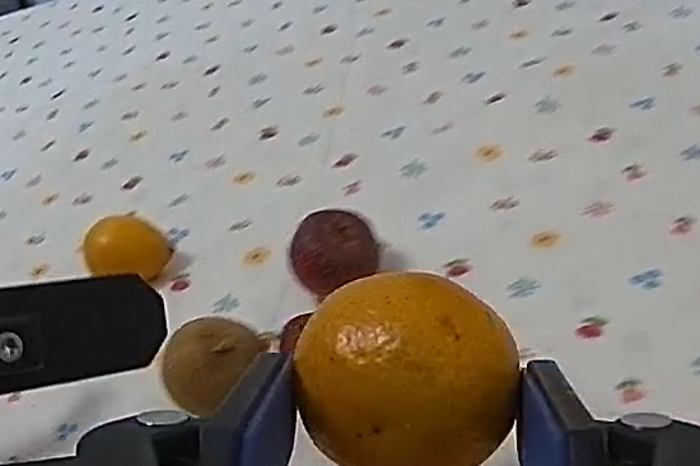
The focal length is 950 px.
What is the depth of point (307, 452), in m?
0.214
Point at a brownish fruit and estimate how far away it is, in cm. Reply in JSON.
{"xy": [331, 250], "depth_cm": 25.5}
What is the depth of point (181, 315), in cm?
27.3
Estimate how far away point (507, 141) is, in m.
0.309
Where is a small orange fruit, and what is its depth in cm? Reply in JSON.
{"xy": [119, 243], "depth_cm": 28.4}
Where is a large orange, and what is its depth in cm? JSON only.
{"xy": [401, 364], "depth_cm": 12.2}
